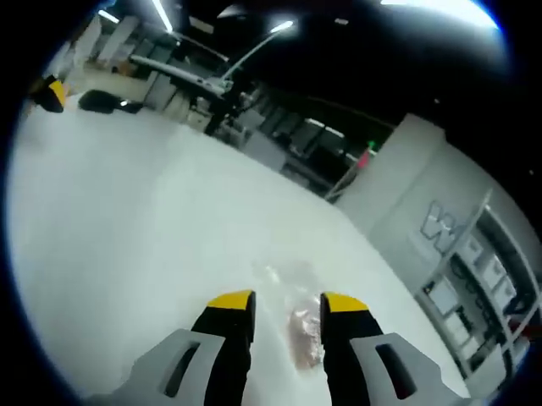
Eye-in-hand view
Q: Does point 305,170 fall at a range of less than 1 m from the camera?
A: no
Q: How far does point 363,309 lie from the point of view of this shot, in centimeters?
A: 7.7 cm
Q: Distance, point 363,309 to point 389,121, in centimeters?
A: 352.0 cm
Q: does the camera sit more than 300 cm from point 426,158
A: no
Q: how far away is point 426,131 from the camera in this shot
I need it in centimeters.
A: 176.4 cm
